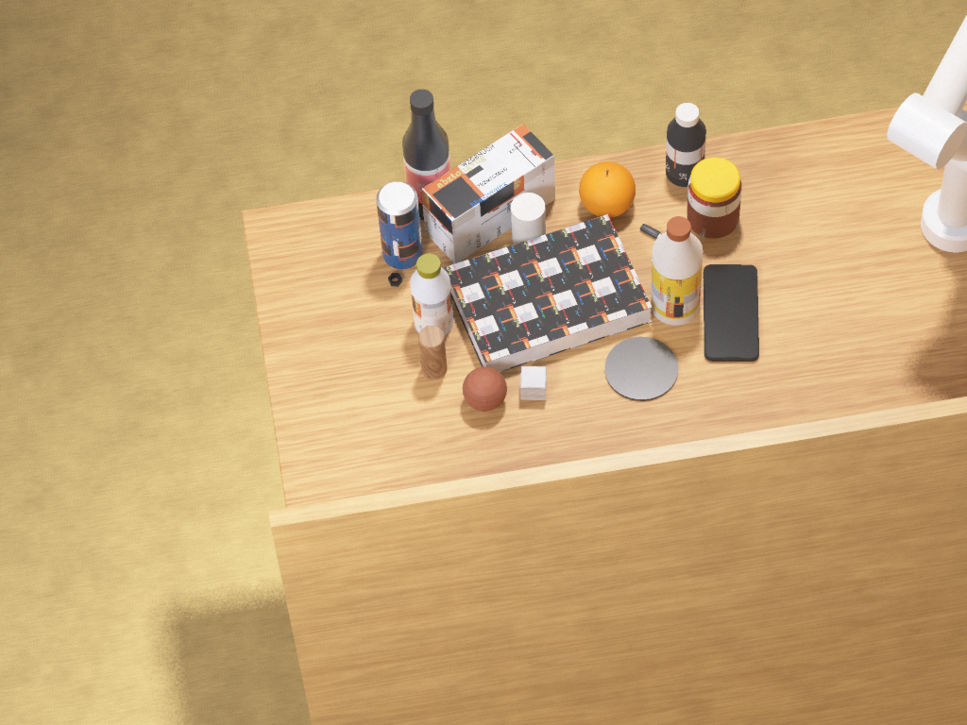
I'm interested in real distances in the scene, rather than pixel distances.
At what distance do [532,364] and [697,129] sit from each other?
37.8 centimetres

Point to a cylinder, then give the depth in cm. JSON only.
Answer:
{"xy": [432, 352], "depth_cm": 356.8}

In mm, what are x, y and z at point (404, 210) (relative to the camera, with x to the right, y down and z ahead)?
(-100, -193, 3604)

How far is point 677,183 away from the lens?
3766mm

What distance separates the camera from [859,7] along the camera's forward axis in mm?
4886

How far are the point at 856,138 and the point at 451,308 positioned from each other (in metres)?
0.612

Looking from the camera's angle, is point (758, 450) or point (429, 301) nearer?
point (758, 450)

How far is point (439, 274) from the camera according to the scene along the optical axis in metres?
3.566

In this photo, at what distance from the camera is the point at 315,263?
3725mm

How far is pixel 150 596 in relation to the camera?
4337 millimetres

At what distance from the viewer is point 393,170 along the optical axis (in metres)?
4.740

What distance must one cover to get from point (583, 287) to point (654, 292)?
0.096m

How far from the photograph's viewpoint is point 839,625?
11.512ft

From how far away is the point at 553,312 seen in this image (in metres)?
3.630

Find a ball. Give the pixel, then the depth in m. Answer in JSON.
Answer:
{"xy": [484, 389], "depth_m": 3.554}

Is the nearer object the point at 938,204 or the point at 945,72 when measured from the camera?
the point at 945,72

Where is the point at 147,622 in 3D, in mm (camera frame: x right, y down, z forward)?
(-512, 397, 4314)

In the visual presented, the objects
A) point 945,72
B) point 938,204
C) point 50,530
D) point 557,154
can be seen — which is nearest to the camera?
point 945,72

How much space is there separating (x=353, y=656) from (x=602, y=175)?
2.472ft
